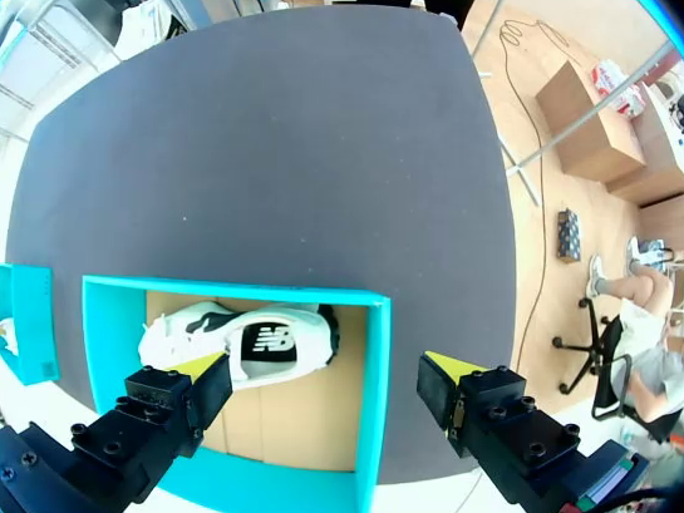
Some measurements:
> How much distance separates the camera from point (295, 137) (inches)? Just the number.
14.9
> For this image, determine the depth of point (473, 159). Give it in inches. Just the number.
14.6
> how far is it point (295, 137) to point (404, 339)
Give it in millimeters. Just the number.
338
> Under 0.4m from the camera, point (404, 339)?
Yes
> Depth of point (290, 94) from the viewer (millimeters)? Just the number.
387
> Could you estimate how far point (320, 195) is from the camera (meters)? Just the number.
0.367
